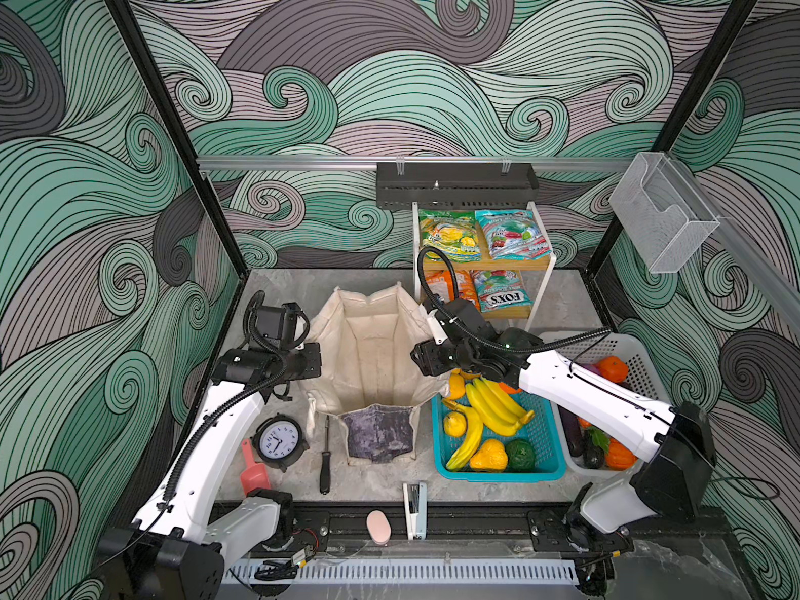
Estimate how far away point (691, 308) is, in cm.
86.5
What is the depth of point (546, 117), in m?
0.896
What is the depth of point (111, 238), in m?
0.720
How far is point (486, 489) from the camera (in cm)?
80.7
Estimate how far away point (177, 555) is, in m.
0.365
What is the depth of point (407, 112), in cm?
88.2
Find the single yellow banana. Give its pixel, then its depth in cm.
(474, 429), 83.2 cm
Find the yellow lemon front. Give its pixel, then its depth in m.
(455, 424), 0.847 m
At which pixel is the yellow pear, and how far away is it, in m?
(492, 457), 0.792 m
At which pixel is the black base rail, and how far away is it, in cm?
(330, 528), 76.0 cm
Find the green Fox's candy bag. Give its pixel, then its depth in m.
(497, 290), 0.927 m
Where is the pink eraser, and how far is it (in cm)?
(379, 526), 74.2 cm
